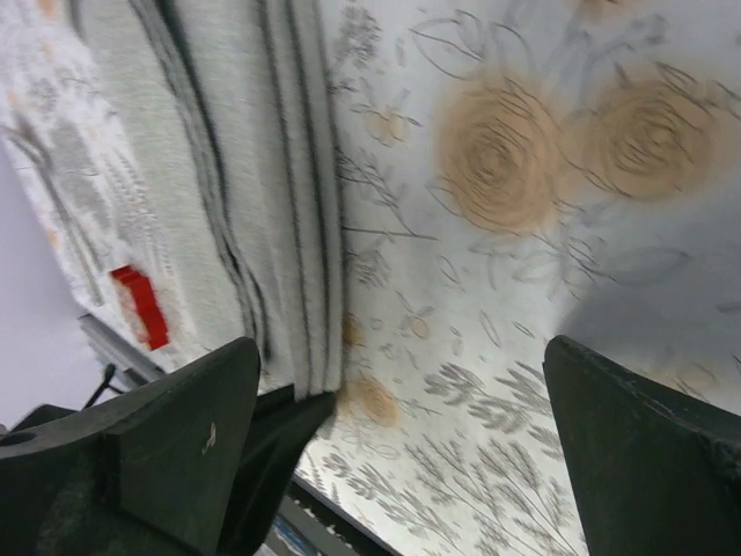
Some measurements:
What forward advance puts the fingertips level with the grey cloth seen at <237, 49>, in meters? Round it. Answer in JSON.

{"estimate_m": 0.10}

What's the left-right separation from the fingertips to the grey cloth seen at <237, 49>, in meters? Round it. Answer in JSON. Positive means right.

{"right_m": -0.06}

